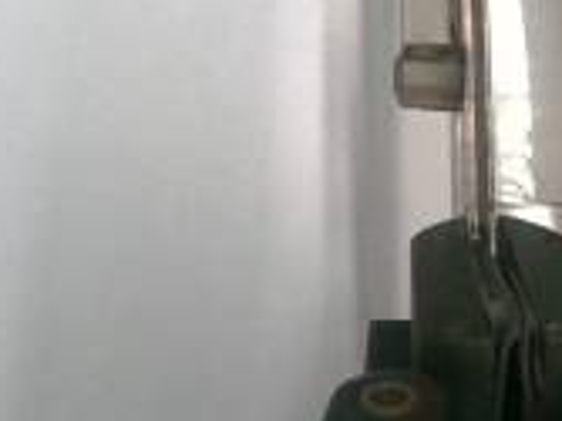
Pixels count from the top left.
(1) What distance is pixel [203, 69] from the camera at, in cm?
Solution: 18.2 cm
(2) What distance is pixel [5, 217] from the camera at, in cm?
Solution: 17.4 cm
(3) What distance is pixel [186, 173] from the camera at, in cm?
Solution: 17.4 cm
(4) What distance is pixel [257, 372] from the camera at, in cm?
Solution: 15.8 cm
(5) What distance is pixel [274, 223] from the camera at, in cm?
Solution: 16.8 cm
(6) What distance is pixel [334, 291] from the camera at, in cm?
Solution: 16.2 cm
